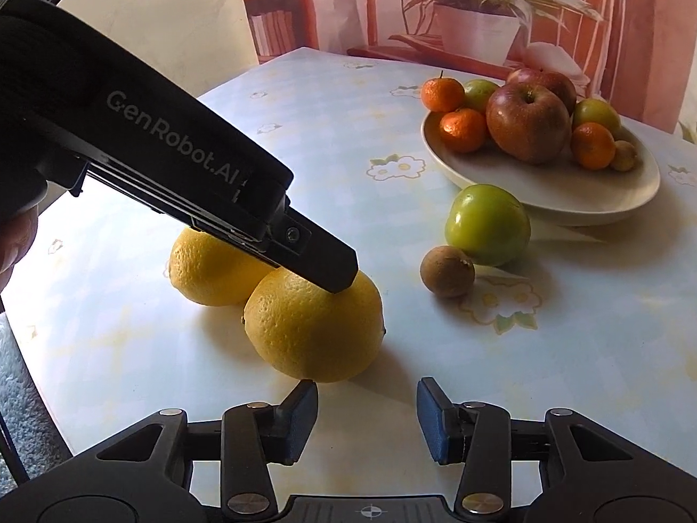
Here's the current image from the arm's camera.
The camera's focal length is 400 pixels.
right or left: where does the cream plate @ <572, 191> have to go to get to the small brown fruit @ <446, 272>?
left
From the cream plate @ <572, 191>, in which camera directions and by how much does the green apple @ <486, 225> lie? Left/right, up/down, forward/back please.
9.0 cm to the left, then 4.0 cm down, then 6.1 cm back
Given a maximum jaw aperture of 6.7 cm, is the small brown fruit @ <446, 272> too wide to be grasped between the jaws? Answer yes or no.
no
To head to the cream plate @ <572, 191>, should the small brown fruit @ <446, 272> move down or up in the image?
up
